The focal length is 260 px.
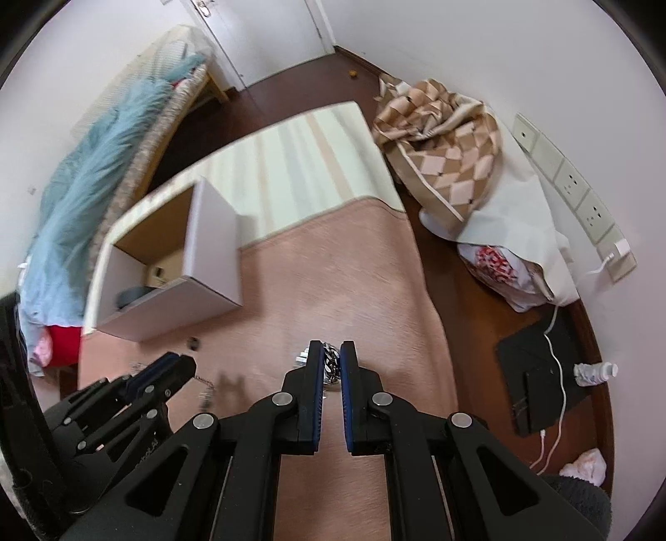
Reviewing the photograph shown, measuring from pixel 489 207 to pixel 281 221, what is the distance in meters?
0.497

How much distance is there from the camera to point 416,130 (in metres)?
0.569

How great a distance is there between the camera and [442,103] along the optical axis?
530mm

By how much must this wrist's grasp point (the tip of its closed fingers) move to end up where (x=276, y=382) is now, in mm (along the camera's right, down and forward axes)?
(-44, 42, 61)

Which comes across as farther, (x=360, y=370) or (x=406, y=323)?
(x=406, y=323)

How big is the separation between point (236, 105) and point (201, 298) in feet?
6.811

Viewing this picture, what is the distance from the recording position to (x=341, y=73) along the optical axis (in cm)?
132.6

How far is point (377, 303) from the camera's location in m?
0.193

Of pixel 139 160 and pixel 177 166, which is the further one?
pixel 177 166

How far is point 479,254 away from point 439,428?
519 mm

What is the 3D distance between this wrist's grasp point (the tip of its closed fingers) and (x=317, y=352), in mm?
22

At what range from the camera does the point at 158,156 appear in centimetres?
78.4

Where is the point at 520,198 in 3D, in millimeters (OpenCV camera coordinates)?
(443, -197, 453)

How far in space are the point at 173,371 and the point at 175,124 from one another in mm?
1288

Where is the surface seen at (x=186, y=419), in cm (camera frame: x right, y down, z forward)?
(-14.2, 13.4, 19.7)

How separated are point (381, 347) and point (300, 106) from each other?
151.4 cm

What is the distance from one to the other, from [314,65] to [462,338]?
7.279ft

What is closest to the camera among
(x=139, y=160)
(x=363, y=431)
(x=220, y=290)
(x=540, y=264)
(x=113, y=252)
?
(x=363, y=431)

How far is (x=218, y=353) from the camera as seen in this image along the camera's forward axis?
21.6 cm

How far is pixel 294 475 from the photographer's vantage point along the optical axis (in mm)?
155

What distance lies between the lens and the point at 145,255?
0.935ft

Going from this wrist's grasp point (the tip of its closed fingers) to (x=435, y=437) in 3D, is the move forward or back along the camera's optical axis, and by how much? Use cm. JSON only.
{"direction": "back", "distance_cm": 6.4}

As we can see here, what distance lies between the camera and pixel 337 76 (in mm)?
1312

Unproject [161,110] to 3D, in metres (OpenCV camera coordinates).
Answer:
(-0.789, -0.802, 0.792)

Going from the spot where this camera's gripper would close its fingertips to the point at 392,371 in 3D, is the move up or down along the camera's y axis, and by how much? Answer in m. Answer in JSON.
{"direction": "down", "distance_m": 0.025}

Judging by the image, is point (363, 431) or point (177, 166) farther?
point (177, 166)

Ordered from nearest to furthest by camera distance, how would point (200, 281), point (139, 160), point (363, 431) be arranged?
point (363, 431) < point (200, 281) < point (139, 160)
